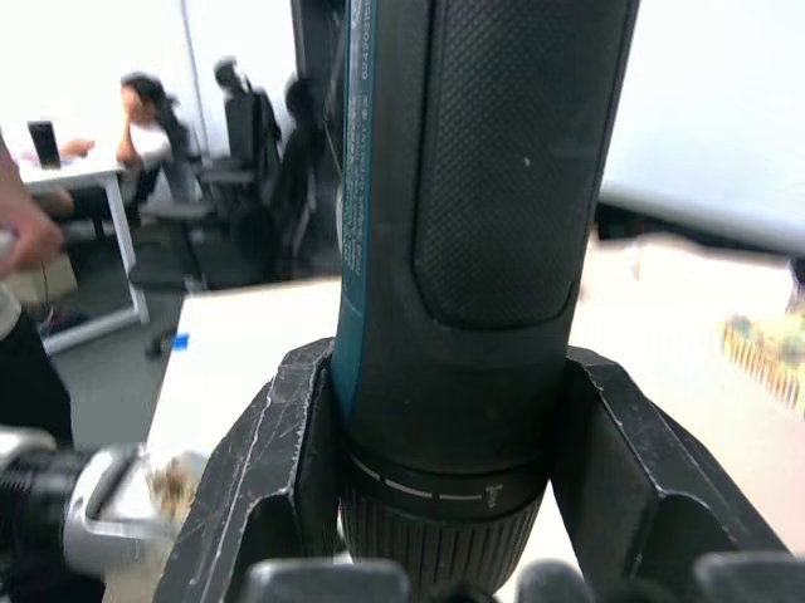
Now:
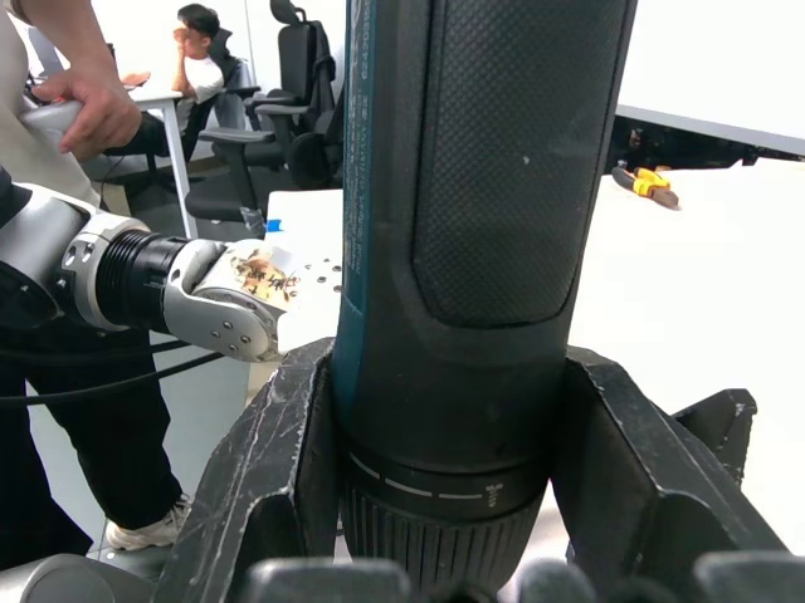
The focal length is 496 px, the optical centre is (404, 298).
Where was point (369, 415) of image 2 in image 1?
on the gripper
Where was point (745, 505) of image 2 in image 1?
on the gripper
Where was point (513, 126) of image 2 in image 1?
on the gripper
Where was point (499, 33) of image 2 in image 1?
on the gripper
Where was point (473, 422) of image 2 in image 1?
on the gripper
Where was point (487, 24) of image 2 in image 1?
on the gripper
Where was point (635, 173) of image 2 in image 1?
hidden
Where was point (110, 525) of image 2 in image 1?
out of view
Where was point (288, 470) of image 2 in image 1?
on the gripper
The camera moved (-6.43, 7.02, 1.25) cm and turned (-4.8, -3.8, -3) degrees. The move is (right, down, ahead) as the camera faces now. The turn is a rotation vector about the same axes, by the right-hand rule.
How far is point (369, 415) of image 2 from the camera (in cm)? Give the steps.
Match in image 1: it moves with the camera, so can't triangulate
Estimated depth ≈ 7.3 cm
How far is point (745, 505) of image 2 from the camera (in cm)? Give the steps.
Match in image 1: it moves with the camera, so can't triangulate
Estimated depth ≈ 5.6 cm
